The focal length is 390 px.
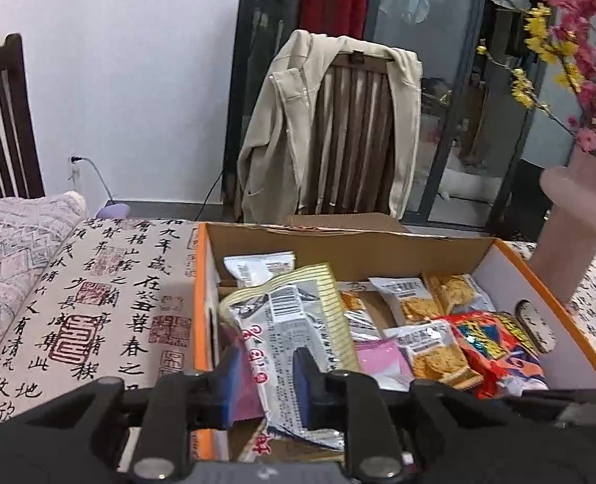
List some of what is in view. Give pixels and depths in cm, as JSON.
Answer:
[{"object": "pink vase", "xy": [581, 223], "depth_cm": 38.1}, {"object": "calligraphy tablecloth", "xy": [110, 311], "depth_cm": 30.9}, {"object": "cardboard box", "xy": [384, 243], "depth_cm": 37.4}, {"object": "beige jacket", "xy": [291, 129], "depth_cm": 102.7}]

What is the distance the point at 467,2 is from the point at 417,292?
193.8cm

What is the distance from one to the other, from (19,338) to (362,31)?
1.255 meters

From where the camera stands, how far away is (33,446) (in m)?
0.052

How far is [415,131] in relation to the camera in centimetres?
118.0

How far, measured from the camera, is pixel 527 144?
204.9 cm

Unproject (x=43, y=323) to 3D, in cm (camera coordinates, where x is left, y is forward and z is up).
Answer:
(21.9, 27.7, -6.9)

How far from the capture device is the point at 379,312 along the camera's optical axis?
1.207ft

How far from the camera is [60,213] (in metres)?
0.405

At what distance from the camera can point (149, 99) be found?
4.806ft

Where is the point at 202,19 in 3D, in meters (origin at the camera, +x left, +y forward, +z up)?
(0.373, 1.369, 0.917)

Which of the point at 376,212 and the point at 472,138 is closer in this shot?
the point at 376,212

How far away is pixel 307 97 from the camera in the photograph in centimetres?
100.4

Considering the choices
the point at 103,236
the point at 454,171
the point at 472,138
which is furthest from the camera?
the point at 472,138

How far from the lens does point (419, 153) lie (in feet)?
6.901

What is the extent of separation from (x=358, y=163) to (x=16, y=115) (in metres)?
0.989

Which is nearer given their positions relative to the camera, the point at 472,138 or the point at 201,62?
the point at 201,62

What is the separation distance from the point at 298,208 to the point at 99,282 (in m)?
0.846
